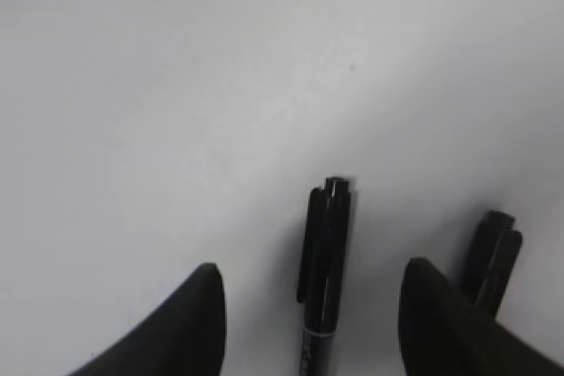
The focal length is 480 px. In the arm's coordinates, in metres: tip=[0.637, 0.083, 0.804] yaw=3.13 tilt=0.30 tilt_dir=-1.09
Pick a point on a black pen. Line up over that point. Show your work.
Black pen: at (330, 202)
Going straight down, the gripper lands at: (326, 260)
Gap right in the picture ≈ 0.001 m
Gap up in the picture ≈ 0.018 m
Picture right, in the arm's axes = (cos(yaw), sin(yaw)) = (cos(3.13), sin(3.13)) = (-1.000, 0.012)
Picture up, in the arm's axes = (-sin(yaw), cos(yaw)) = (-0.012, -1.000)
Move = gap right · picture right + gap up · picture up = 0.001 · (-1.000, 0.012) + 0.018 · (-0.012, -1.000) = (-0.001, -0.018) m
Goal = tip + move = (0.637, 0.083) + (-0.001, -0.018) = (0.636, 0.065) m
Length of the move = √((-0.001)² + (-0.018)²) = 0.018 m
Lined up before moving (within 0.02 m)? 0.018 < 0.02, so yes
